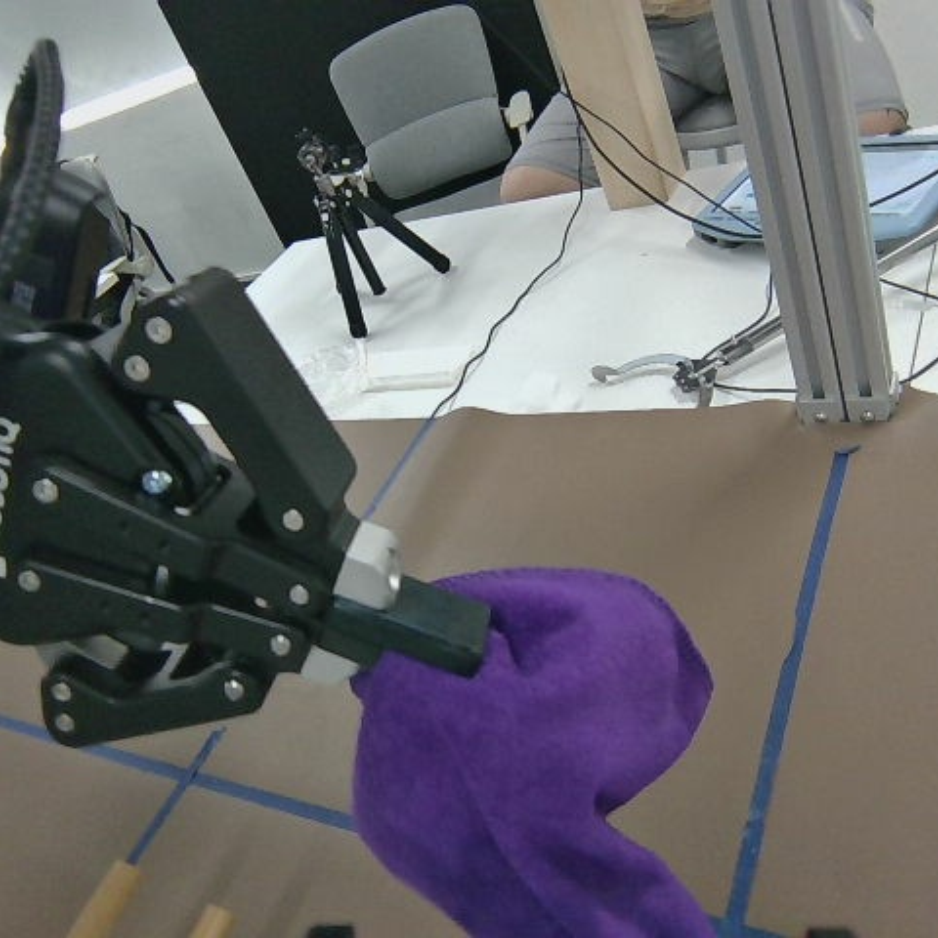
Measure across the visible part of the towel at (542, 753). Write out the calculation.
True span: about 8.1 cm
Opposite edges: (358, 753), (681, 753)
Span in pixels = 681 - 358 = 323 px
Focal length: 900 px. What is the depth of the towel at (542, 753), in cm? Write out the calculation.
Distance from the camera = focal length * true span / span in pixels = 900 * 8.1 / 323 = 22.6 cm
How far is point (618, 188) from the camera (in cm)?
133.9
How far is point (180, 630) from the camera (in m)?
0.207
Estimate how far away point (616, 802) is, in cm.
22.1
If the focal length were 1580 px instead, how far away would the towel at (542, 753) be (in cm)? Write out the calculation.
Distance from the camera = focal length * true span / span in pixels = 1580 * 8.1 / 323 = 39.6 cm
